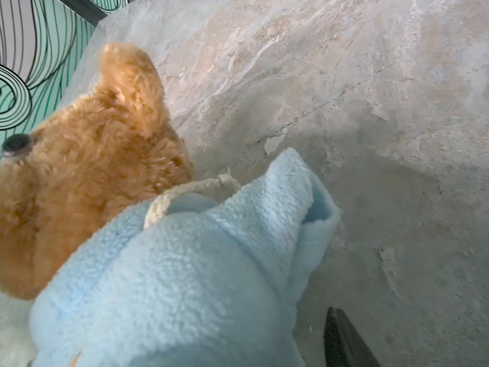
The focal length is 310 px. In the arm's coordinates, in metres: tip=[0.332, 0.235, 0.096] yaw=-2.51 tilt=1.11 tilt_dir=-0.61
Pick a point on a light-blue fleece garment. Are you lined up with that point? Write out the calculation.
Light-blue fleece garment: at (171, 301)
Going straight down, the gripper lands at: (358, 337)
Gap right in the picture ≈ -0.005 m
Gap up in the picture ≈ 0.004 m
Picture right, in the arm's axes = (cos(yaw), sin(yaw)) = (cos(-2.51), sin(-2.51)) = (-0.807, -0.590)
Picture up, in the arm's axes = (-sin(yaw), cos(yaw)) = (0.590, -0.807)
Move = gap right × picture right + gap up × picture up = -0.005 × (-0.807, -0.590) + 0.004 × (0.590, -0.807) = (0.006, 0.000) m
Goal = tip + move = (0.332, 0.235) + (0.006, 0.000) = (0.338, 0.235) m
Length of the move = √(0.006² + 0.000²) = 0.006 m
Lined up (within 0.02 m)? 0.006 < 0.02, so yes
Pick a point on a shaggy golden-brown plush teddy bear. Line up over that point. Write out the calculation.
Shaggy golden-brown plush teddy bear: at (104, 156)
Going straight down, the gripper lands at: (358, 337)
Gap right in the picture ≈ -0.076 m
Gap up in the picture ≈ 0.070 m
Picture right, in the arm's axes = (cos(yaw), sin(yaw)) = (cos(-2.51), sin(-2.51)) = (-0.807, -0.590)
Picture up, in the arm's axes = (-sin(yaw), cos(yaw)) = (0.590, -0.807)
Move = gap right × picture right + gap up × picture up = -0.076 × (-0.807, -0.590) + 0.070 × (0.590, -0.807) = (0.103, -0.012) m
Goal = tip + move = (0.332, 0.235) + (0.103, -0.012) = (0.435, 0.223) m
Length of the move = √(0.103² + (-0.012)²) = 0.104 m
Lined up before the move (within 0.02 m)? 0.104 ≥ 0.02, so no
